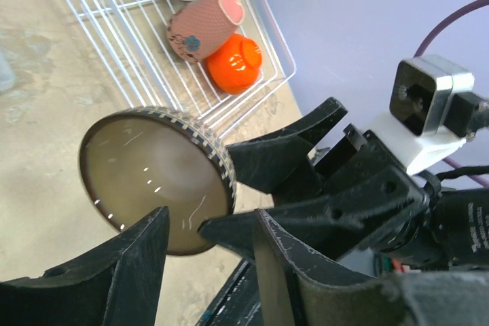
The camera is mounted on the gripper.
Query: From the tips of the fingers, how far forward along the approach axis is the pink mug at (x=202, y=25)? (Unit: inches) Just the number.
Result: 13.5
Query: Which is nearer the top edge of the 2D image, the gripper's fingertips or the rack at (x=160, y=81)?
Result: the rack at (x=160, y=81)
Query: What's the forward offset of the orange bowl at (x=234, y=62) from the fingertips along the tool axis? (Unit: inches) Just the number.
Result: 14.8
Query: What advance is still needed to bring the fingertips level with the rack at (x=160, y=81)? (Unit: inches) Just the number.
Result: 12.8
